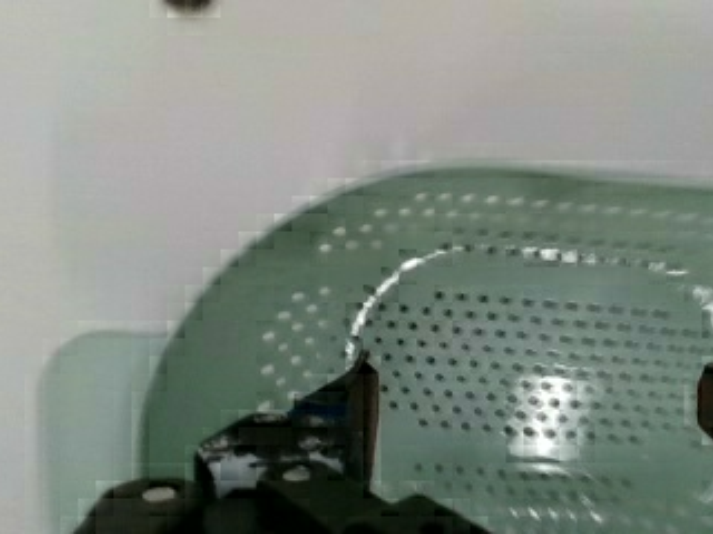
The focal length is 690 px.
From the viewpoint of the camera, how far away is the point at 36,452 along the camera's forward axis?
246 mm

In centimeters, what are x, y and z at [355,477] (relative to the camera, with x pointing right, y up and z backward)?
(0.0, -3.4, -11.3)

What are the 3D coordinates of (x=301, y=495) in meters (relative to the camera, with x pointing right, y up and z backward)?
(-0.008, -0.032, -0.098)

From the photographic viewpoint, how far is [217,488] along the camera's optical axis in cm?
10.6

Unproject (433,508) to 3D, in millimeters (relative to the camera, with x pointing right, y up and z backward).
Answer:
(10, -31, -87)

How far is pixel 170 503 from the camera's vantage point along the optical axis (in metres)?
0.096

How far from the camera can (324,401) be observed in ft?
0.441

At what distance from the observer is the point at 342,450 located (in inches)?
4.45

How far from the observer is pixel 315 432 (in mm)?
120

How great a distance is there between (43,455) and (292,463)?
17.3cm

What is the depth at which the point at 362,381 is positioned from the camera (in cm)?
14.4

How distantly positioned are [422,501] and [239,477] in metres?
0.033

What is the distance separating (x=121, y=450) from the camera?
0.244m

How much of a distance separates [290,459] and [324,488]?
11mm

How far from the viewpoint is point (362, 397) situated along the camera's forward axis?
13.8 centimetres
